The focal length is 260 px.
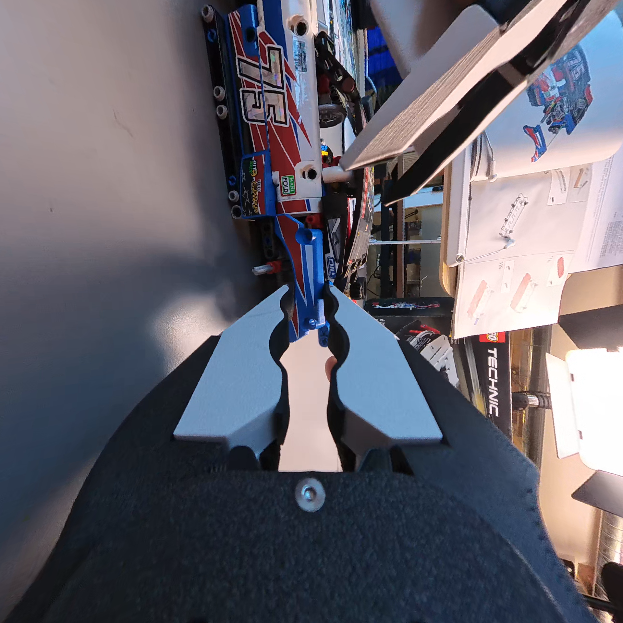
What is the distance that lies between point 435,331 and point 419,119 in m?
0.454

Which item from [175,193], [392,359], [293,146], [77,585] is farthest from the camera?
[293,146]

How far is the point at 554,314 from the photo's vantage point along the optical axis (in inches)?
18.16

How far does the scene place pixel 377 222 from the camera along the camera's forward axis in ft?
10.537

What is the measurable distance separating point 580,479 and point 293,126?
4.817m

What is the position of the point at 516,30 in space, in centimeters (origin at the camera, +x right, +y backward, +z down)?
(7.2, -9.3, -10.0)

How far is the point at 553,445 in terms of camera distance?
3309 mm

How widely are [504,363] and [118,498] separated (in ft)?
1.833

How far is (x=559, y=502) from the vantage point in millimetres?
3262

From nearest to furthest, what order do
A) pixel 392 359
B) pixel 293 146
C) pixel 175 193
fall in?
pixel 392 359 < pixel 175 193 < pixel 293 146

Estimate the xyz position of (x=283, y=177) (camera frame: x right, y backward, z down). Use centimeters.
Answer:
(-1.5, -13.7, -7.0)

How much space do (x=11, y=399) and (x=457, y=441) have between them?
4.38 inches

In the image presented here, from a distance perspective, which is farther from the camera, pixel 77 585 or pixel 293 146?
pixel 293 146

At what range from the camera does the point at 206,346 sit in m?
0.090

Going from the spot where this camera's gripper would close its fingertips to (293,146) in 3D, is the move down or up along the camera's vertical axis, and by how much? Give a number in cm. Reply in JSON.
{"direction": "up", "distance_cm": 6.9}

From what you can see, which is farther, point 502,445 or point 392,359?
point 392,359

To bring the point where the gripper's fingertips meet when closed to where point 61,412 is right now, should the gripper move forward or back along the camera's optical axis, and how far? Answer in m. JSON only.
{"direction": "back", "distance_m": 0.077}

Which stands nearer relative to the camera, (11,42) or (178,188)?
(11,42)

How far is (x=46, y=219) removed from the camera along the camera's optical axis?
0.238ft

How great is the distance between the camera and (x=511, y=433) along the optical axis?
0.449 meters

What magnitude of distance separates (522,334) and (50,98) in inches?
205.04

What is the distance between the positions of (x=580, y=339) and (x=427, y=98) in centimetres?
60.7

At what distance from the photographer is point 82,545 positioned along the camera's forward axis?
46 millimetres

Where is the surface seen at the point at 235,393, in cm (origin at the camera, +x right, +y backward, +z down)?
(-2.2, -7.4, 2.3)

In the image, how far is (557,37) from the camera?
4.87 inches

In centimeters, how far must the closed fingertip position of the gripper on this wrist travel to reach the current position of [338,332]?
5.7

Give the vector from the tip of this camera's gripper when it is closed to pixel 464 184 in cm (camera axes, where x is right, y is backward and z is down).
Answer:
(20.9, -20.4, -15.9)
